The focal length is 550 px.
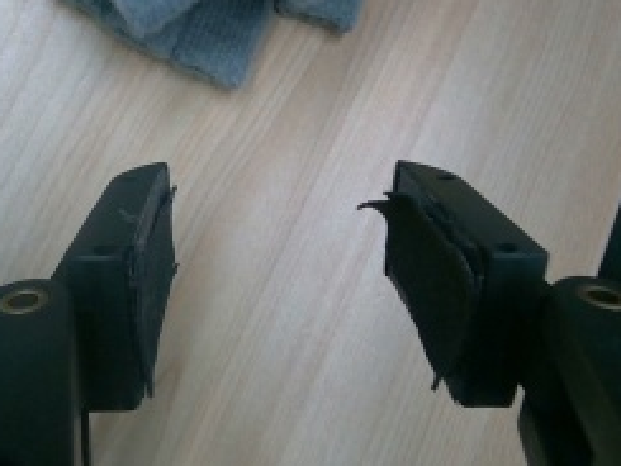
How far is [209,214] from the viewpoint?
17.7 cm

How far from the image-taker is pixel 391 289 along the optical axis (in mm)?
191

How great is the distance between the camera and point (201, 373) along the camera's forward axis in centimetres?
17.0

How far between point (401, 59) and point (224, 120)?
0.070 metres

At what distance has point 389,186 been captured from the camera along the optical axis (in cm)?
19.6

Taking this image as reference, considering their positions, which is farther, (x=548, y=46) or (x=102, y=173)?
(x=548, y=46)

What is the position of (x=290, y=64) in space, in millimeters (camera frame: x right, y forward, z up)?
(-7, 191, 59)

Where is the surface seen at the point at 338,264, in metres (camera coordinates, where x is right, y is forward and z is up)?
(0.009, 0.187, -0.010)

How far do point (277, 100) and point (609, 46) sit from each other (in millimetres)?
139

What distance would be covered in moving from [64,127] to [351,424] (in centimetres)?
13.2

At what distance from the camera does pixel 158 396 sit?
16.5cm

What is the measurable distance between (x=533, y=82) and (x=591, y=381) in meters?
0.178

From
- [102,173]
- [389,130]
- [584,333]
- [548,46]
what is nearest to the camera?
[584,333]

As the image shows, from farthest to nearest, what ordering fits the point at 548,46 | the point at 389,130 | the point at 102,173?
the point at 548,46 > the point at 389,130 > the point at 102,173

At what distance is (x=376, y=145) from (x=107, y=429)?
12.8 cm

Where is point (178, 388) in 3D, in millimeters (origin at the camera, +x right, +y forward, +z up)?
(-41, 167, -48)

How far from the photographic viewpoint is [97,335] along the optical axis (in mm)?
77

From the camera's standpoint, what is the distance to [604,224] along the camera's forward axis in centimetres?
21.9

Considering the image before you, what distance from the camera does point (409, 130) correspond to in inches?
7.90

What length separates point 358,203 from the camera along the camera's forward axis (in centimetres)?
19.2

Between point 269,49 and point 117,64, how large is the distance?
2.05 inches

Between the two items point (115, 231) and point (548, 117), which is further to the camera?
point (548, 117)

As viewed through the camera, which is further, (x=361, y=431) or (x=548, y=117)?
(x=548, y=117)
